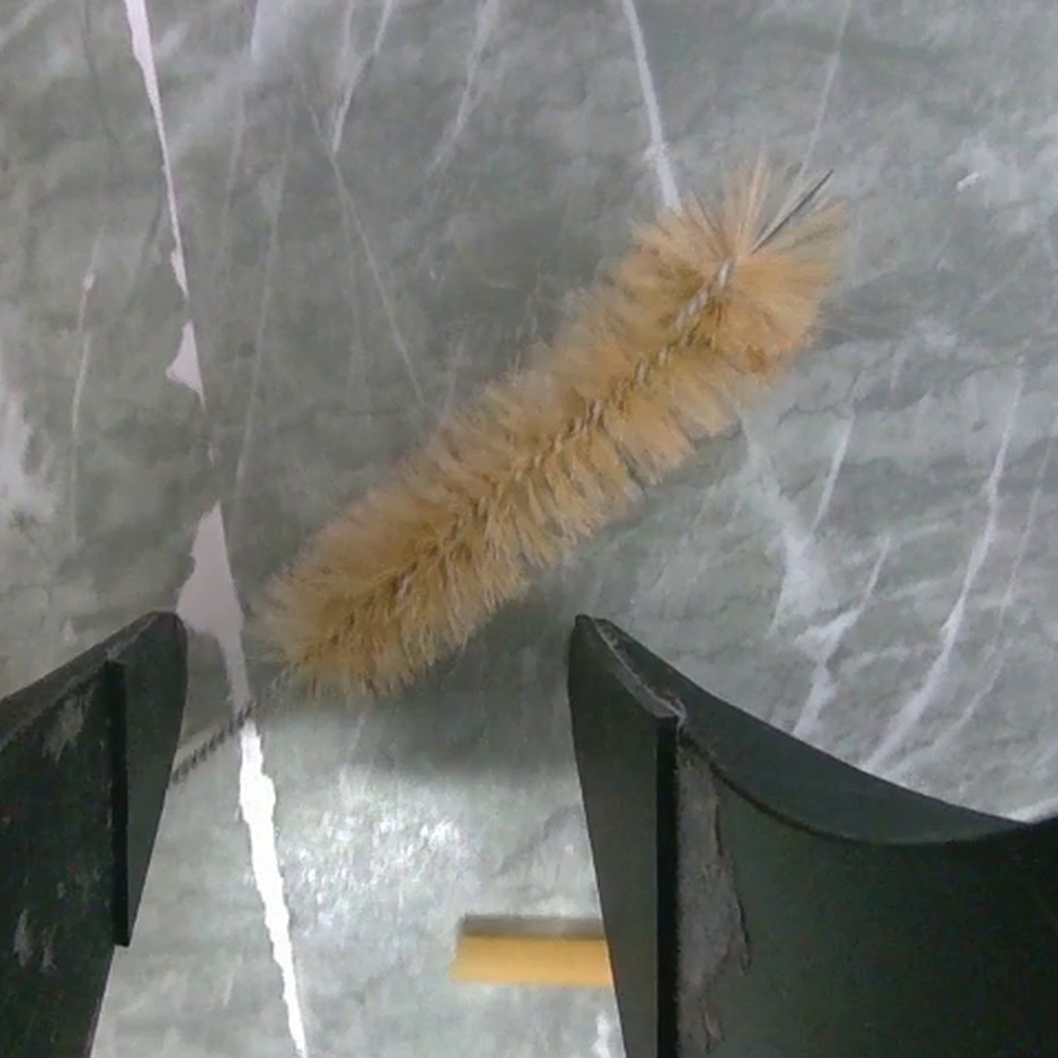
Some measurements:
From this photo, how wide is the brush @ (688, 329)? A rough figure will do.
About 1 inch.

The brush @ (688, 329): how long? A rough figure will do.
About 4 inches.

